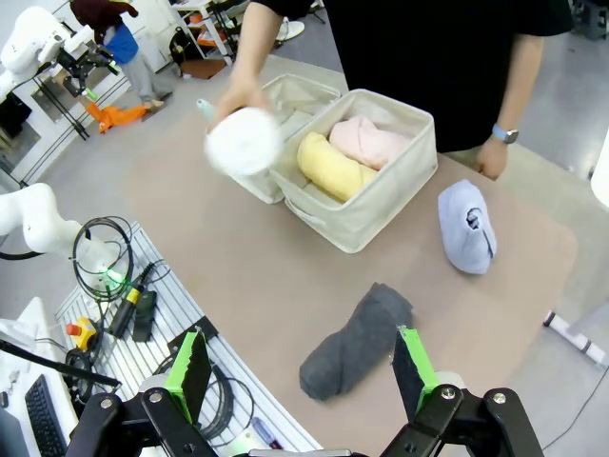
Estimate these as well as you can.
how far away is the surface at (422, 231) from the camera in this shot
Reply in plain English. Depth: 63.4 cm.
how far away is the surface at (173, 195) from the camera in this shot
Reply in plain English. Depth: 90.3 cm.
how far away is the surface at (49, 85) from the camera in this shot
Reply in plain English. Depth: 295.6 cm.
how far away is the surface at (339, 102) from the camera in this shot
Reply in plain English. Depth: 70.7 cm.
how far away is the surface at (214, 222) from the camera in this shot
Reply in plain English. Depth: 80.4 cm.
how far away is the surface at (151, 114) from the camera in this shot
Reply in plain English. Depth: 302.4 cm.
